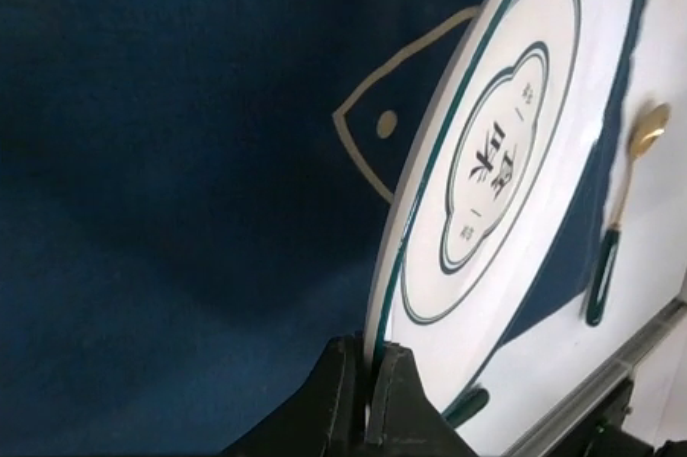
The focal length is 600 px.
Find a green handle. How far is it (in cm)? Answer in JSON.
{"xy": [610, 246], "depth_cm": 48.5}
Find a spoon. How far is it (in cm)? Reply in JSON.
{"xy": [651, 125], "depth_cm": 45.1}
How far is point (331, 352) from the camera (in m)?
0.134
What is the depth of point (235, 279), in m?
0.220
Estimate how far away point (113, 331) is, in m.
0.191
